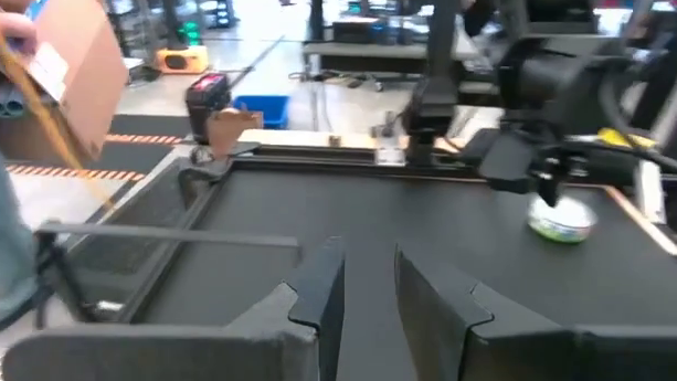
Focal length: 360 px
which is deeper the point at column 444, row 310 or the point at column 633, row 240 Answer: The point at column 633, row 240.
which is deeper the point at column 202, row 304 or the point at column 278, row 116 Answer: The point at column 278, row 116.
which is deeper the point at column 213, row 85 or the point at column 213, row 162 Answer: The point at column 213, row 85.
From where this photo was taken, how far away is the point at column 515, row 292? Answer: 45.2 cm.
